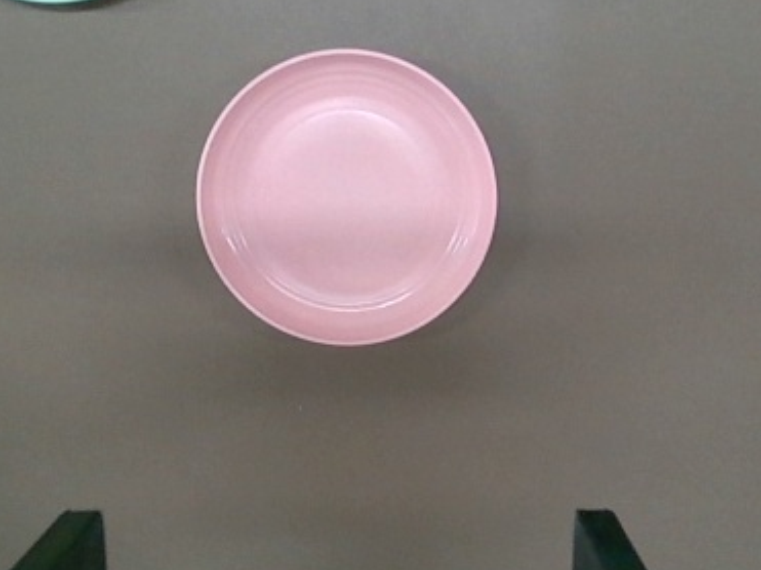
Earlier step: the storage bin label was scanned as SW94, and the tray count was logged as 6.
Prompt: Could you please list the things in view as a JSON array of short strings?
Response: ["round pink plate", "edge of a green object", "two dark gripper fingertips", "plain grey-brown surface"]

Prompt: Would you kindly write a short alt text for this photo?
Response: A round dish sits on a plain surface, seen from above between two gripper tips.

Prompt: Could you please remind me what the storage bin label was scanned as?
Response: The storage bin label was scanned as SW94.

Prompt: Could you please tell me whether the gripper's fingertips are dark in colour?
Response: Yes, they are dark.

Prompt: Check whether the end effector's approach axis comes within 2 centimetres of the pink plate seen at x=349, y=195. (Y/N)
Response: N

